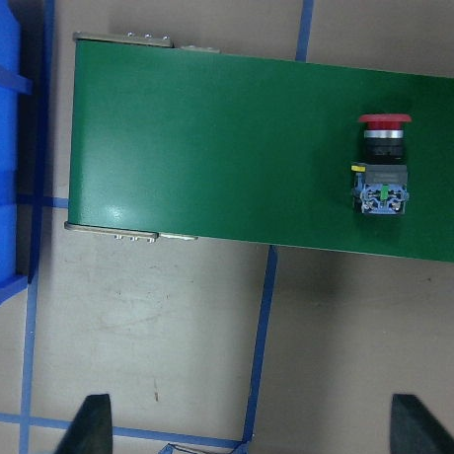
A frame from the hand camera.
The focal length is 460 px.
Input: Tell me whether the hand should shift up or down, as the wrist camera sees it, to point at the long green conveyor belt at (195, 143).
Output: up
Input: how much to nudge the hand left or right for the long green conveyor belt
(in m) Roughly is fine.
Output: left by 0.03
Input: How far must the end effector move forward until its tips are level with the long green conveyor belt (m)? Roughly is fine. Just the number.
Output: 0.23
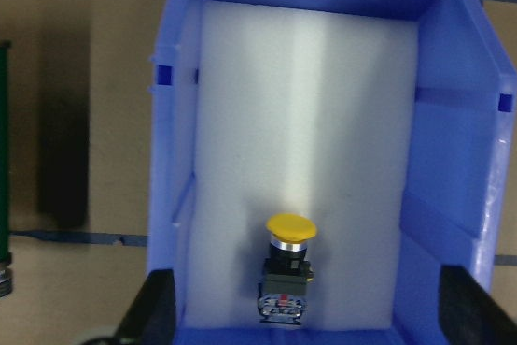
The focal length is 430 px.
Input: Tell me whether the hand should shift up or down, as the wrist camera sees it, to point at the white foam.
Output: up
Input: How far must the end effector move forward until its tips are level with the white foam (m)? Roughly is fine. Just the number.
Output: 0.19
